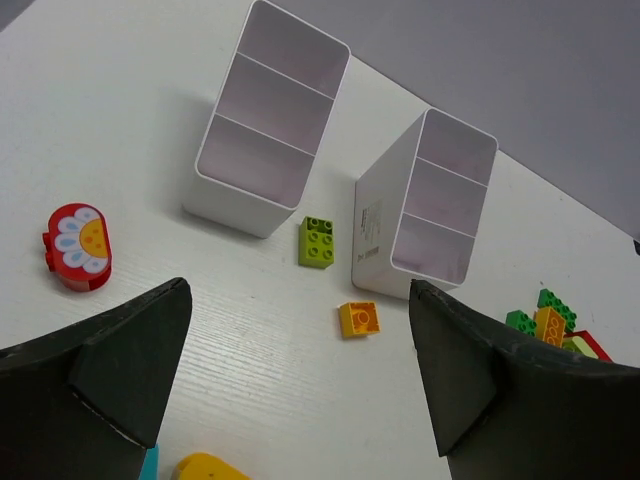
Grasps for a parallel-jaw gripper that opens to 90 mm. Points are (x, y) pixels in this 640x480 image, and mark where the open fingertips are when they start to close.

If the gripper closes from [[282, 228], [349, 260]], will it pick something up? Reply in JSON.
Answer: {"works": false, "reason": "blocked"}

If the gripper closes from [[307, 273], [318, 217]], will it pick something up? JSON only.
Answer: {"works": true}

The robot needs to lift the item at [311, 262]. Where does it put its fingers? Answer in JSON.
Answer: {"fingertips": [[312, 278], [316, 213]]}

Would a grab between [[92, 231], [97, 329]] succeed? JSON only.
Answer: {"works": false, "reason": "finger_hits_object"}

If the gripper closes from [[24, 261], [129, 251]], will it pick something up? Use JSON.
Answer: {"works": true}

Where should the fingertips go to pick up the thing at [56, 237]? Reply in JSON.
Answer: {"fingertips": [[30, 258], [123, 247]]}

